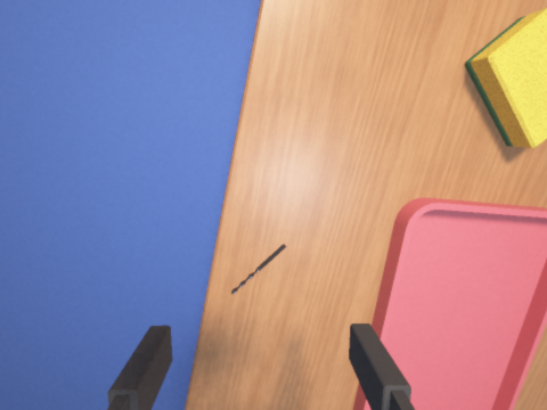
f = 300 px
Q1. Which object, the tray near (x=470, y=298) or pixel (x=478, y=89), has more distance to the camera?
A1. the tray near (x=470, y=298)

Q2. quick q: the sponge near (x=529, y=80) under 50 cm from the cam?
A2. yes

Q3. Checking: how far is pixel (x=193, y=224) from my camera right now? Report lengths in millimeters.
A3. 879 mm

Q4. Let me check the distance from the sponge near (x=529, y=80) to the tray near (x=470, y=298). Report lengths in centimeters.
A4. 20.6 cm

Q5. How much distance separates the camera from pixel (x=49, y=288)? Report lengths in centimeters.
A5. 86.8 cm

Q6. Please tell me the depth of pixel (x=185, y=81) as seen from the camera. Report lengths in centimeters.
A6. 77.7 cm

